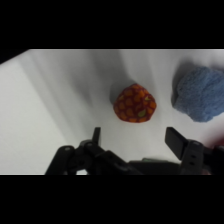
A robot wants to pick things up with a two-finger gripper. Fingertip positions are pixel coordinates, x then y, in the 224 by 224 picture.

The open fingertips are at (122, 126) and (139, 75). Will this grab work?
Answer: Yes

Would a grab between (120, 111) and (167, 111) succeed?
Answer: No

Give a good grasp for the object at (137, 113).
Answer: [[111, 119], [157, 89]]

